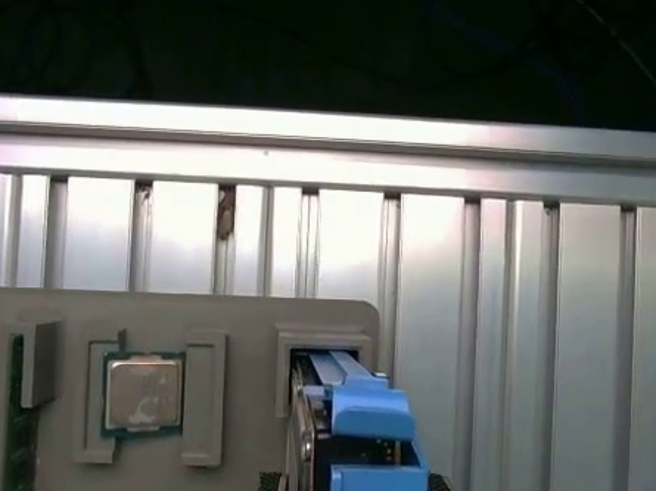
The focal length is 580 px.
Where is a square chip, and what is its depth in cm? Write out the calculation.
Location: (142, 382)
Edge pixels: (142, 433), (144, 355)
Size in pixels = √((144 − 142)² + (433 − 355)²) = 78 px
Actual size ≈ 3.5 cm
Distance = focal length × actual size / size in pixels = 580 × 3.5 / 78 = 26.0 cm
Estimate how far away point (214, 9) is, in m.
1.101
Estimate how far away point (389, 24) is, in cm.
111.7
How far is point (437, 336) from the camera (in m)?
0.285
